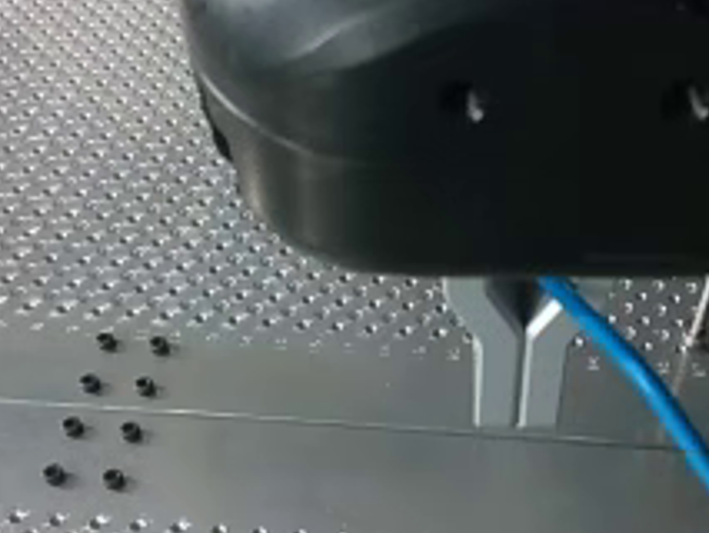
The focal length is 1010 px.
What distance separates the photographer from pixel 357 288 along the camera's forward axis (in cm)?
61.4

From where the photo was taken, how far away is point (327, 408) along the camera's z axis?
1.801 feet

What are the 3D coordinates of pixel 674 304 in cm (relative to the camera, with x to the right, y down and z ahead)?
(19.1, 2.2, 59.3)

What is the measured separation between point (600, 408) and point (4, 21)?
56.3 centimetres

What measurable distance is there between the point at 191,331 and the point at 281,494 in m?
0.126

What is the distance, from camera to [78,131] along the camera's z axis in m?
0.730

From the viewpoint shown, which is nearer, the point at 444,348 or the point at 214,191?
the point at 444,348

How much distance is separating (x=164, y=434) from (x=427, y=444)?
139mm

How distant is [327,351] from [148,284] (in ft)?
0.400

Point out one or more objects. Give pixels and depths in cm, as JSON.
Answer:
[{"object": "thin post", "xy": [704, 304], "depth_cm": 55.6}]

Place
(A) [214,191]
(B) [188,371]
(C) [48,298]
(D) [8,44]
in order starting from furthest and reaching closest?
(D) [8,44], (A) [214,191], (C) [48,298], (B) [188,371]

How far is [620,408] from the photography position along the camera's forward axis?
539mm

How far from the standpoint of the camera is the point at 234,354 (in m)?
0.579

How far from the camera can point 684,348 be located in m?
0.569

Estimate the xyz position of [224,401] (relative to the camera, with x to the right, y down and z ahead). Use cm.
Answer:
(-7.1, 7.4, 55.6)

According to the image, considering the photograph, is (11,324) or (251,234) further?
(251,234)

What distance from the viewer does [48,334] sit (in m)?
0.596

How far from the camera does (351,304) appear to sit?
1.981 feet
